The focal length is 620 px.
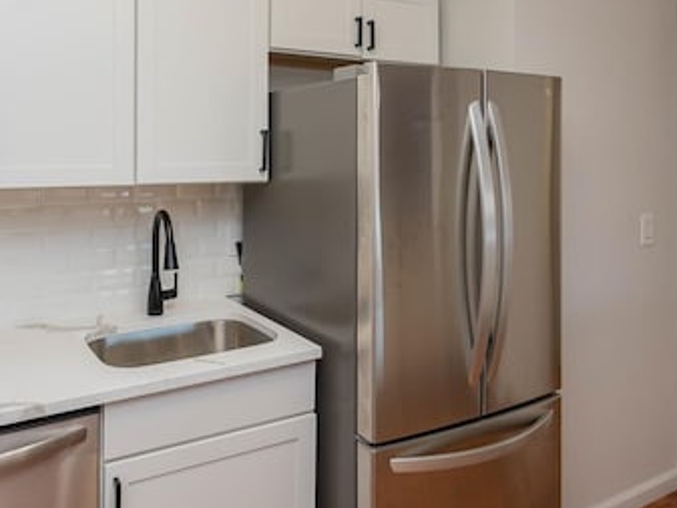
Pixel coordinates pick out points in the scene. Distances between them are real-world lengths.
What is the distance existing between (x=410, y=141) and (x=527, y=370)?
2.63ft

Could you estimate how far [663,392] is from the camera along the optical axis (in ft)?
9.08

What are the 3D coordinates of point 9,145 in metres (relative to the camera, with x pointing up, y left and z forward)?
(0.30, 0.90, 1.64)

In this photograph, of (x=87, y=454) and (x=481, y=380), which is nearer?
(x=87, y=454)

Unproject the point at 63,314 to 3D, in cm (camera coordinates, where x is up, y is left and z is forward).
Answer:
(-20, 93, 208)

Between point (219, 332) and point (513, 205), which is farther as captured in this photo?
point (219, 332)

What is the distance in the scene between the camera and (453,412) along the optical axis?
1.77m

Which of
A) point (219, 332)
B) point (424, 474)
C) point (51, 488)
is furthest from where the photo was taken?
point (219, 332)

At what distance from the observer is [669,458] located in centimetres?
283

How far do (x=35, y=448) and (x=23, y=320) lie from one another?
28.8 inches

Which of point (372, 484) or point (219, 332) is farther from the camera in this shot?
point (219, 332)

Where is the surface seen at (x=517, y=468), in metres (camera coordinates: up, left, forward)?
(-0.64, -0.53, 1.92)

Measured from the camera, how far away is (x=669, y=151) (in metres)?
2.67

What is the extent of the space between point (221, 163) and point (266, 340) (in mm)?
594

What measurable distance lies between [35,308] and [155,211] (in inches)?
20.2

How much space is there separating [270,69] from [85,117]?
87 cm

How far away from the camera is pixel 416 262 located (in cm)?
167

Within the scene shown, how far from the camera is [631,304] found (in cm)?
259

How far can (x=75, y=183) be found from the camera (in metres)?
1.75

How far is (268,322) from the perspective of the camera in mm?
2091

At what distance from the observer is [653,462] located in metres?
2.76

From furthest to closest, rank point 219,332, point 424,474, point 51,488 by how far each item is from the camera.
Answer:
point 219,332 > point 424,474 > point 51,488

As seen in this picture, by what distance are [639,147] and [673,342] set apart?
2.92ft
